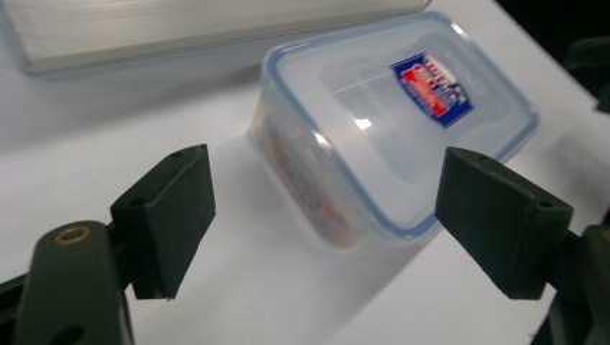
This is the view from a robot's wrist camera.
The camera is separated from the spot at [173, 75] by 8 in.
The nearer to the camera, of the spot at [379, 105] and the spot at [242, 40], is the spot at [379, 105].
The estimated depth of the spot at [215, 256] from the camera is 7 in.
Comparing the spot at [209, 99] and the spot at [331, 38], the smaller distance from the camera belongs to the spot at [331, 38].
